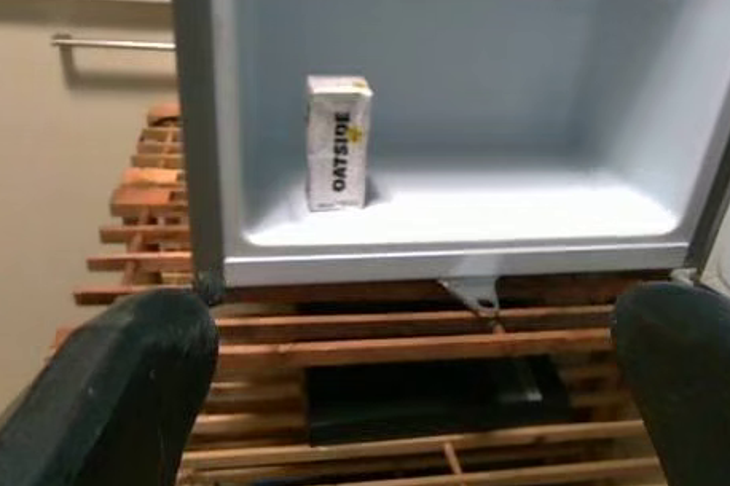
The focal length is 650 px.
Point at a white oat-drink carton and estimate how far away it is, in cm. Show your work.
Location: (338, 99)
Endpoints: (339, 77), (339, 207)
Apparent size = 207 - 77 = 130 px
Real size ~ 10.0 cm
Depth = focal length * real size / apparent size = 650 * 10.0 / 130 = 50.0 cm
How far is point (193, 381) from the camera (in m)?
0.091
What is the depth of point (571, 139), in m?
0.635
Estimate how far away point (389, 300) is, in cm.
48.6
